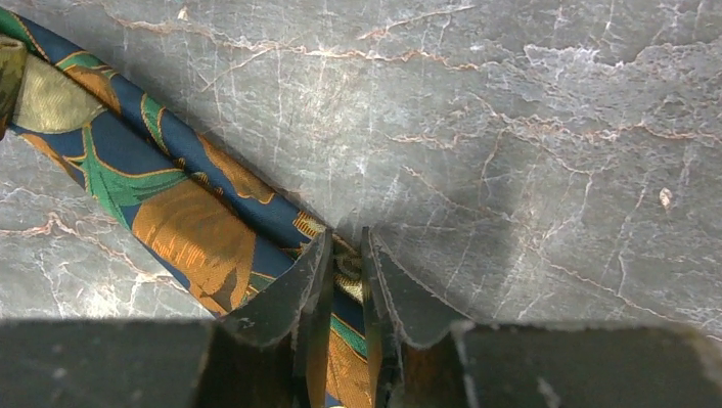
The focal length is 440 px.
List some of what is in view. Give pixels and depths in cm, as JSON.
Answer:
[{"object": "flat strip", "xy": [196, 221], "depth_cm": 15.2}]

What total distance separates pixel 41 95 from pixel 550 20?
169 mm

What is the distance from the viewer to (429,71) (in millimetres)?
139

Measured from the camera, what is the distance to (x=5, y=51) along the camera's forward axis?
139 millimetres

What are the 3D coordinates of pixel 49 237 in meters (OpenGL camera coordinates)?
(-0.134, -0.015, -0.187)

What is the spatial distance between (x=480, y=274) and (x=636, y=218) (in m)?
0.049

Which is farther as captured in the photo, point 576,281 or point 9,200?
point 9,200

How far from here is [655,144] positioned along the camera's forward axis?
0.129 metres

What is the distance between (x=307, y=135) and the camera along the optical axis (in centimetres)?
15.2

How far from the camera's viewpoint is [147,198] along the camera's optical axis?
15.2cm

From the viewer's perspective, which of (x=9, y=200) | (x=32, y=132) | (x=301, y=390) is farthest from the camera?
(x=9, y=200)

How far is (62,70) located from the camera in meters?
0.151

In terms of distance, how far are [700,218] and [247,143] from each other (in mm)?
145

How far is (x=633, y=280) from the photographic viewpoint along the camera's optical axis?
0.137 metres

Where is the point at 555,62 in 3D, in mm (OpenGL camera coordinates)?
(58, 42, -131)

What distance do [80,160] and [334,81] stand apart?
0.096m

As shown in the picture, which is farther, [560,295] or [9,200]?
[9,200]

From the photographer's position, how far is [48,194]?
18.3 cm
